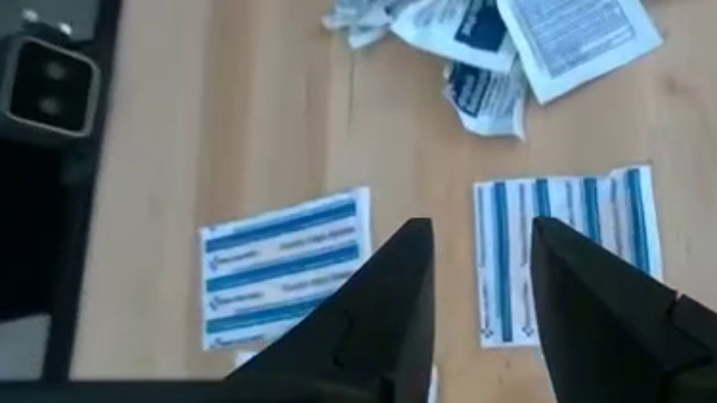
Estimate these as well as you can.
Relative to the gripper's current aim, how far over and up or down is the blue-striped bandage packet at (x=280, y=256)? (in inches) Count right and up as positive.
[-3.1, -3.2]

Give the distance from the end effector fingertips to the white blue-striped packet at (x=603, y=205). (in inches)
4.8

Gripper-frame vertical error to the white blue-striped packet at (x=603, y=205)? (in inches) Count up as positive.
-1.6

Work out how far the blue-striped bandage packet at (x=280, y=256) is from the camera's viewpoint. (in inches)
10.5

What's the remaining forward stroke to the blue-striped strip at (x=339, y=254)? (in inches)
5.0

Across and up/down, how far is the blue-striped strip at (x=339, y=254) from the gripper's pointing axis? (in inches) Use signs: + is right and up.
[-2.0, -2.9]

